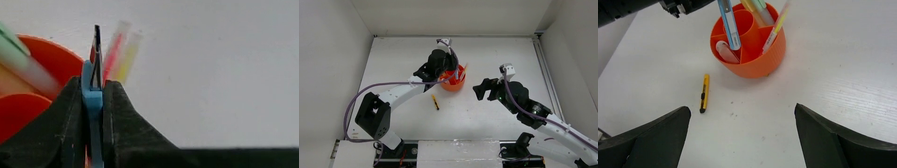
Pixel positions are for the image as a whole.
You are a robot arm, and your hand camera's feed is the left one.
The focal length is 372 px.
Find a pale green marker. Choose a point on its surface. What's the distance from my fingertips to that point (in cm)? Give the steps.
Where the fingertips would meet: pixel (97, 86), depth ~ 14.9 cm
Pale green marker: pixel (4, 44), depth ~ 22.1 cm
Forward = object depth - fingertip depth = 22.1 - 14.9 = 7.2 cm
Right of the fingertips ~ -5.9 cm
Down from the fingertips ~ -1.7 cm
Total distance = sqrt(forward**2 + right**2 + down**2) = sqrt(7.2**2 + (-5.9)**2 + (-1.7)**2) = 9.5 cm
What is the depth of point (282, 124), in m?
0.427
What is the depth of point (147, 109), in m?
0.371
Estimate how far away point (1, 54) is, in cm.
22.3
